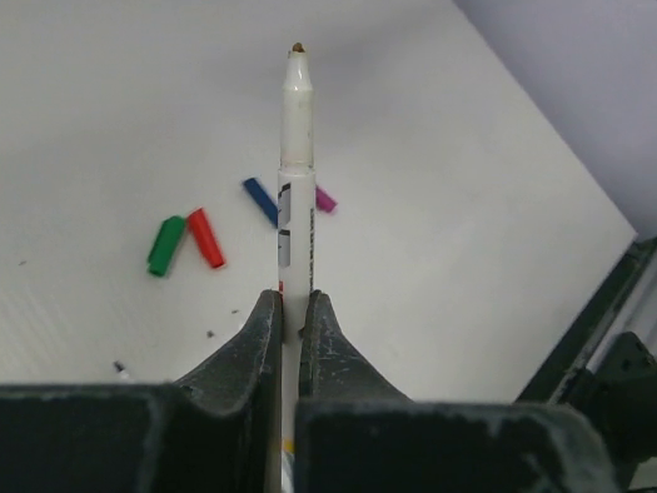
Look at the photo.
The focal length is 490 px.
how far away is the spot at pixel (626, 325) from the camera in this shot
I need it in centimetres. Number only.
=> 50.5
how far away is the spot at pixel (448, 183) from the camera in this shot
I need it in centimetres. Number only.
=> 47.2
how far away is the spot at pixel (105, 242) from the camera in this shot
I need it in centimetres. Number only.
=> 29.9
how far away is the spot at pixel (324, 50) from the camera in this shot
I need it in centimetres. Number only.
=> 46.8
how far away is the spot at pixel (28, 363) from the camera in this shot
I need it in centimetres. Number only.
=> 25.4
how far away is the spot at pixel (640, 382) from the camera in this shot
I need it in centimetres. Number only.
=> 40.4
How far from the camera would you say the spot at pixel (173, 70) is (centimetres)? Number only.
=> 37.7
What's the 3D distance the spot at pixel (626, 325) to the spot at pixel (105, 242) (centimetres)? Number only.
=> 49.7
